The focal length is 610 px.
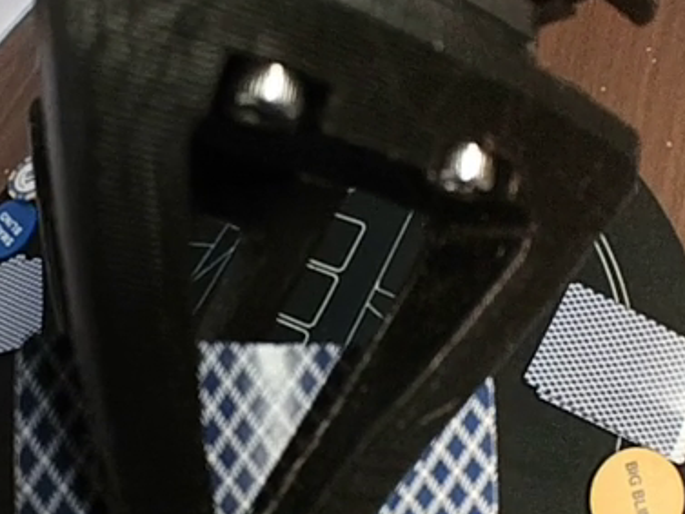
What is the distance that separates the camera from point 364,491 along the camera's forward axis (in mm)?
64

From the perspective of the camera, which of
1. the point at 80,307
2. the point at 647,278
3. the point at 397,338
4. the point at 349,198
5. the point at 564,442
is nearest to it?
the point at 80,307

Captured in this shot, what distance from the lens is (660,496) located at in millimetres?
248

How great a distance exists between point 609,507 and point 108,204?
27.8cm

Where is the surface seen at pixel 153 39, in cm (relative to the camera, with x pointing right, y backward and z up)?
(-1.3, -4.1, 1.6)

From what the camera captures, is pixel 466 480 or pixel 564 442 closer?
pixel 466 480

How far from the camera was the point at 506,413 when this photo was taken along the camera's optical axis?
282 mm

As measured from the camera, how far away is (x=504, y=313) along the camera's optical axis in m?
0.064

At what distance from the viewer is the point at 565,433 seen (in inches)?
10.76

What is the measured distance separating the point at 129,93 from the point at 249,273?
82 millimetres

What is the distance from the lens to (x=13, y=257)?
1.210 ft

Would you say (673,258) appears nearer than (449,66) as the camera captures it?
No

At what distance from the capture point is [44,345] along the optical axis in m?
0.063

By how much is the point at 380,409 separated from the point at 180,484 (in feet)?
0.073

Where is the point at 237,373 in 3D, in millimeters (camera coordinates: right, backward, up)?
(-12, -70, -14)

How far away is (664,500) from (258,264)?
0.781 ft

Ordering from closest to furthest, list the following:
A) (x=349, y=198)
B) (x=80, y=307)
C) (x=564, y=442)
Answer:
(x=80, y=307)
(x=564, y=442)
(x=349, y=198)

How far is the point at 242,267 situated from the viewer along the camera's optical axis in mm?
124

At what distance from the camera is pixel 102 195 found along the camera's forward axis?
0.043 m

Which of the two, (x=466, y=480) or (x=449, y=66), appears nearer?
(x=449, y=66)

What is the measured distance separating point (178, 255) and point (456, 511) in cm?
5.0

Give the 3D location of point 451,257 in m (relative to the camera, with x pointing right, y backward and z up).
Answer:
(0.012, -0.067, 0.000)

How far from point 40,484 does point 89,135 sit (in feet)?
0.136
